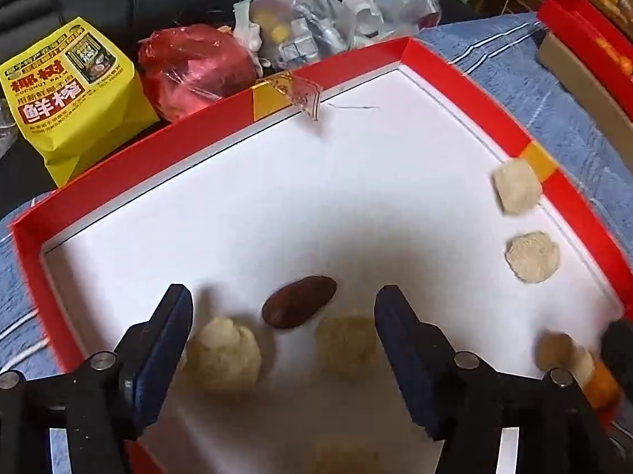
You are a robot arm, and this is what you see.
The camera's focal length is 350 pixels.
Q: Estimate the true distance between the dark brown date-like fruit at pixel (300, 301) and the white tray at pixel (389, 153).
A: 10.2 centimeters.
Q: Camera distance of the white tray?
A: 18.5 centimeters.
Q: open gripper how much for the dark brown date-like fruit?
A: 1.7 centimeters.
